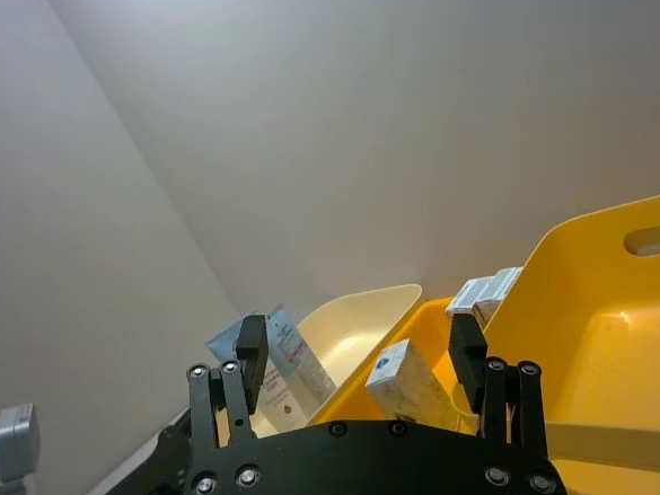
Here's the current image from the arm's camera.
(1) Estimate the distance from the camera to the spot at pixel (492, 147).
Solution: 49.0 cm.
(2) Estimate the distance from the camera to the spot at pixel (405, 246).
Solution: 64.0 cm.
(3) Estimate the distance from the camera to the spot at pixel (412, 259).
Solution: 64.6 cm.
